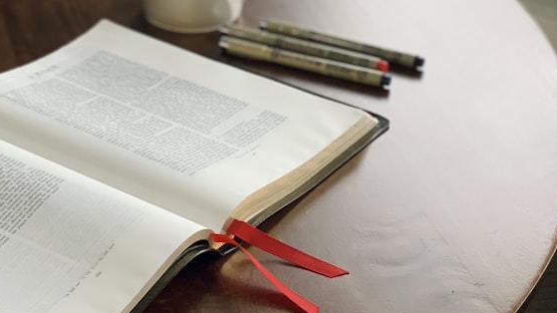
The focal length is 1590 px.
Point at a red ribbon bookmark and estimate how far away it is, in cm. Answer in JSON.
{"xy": [279, 252], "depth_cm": 90.2}
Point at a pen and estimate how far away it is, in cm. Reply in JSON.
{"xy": [304, 63], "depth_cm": 107.3}
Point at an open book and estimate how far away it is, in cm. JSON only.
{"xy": [47, 210], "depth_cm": 91.6}
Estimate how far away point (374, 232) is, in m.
0.928
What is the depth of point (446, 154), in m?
0.993
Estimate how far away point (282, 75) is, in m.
1.072
